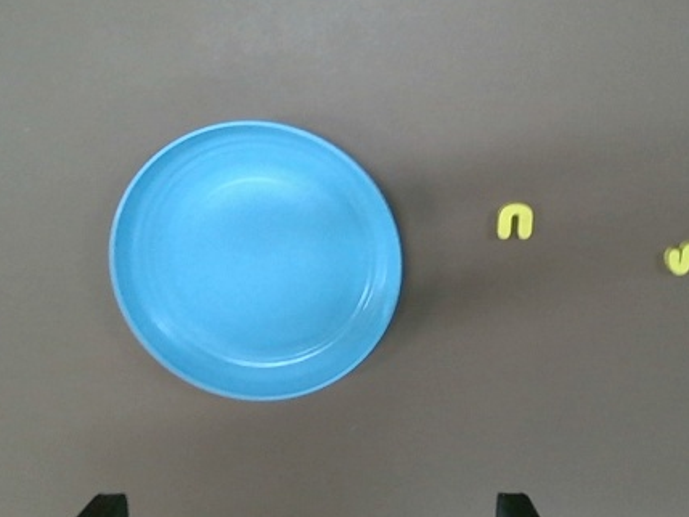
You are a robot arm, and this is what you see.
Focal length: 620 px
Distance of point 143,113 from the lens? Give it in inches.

16.7 in

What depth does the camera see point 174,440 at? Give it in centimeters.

48.8 cm

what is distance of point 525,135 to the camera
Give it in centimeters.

42.2 cm

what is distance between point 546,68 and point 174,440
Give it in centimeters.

38.8 cm

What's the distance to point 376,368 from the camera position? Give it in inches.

18.5 in

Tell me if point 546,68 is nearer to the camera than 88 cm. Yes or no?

Yes

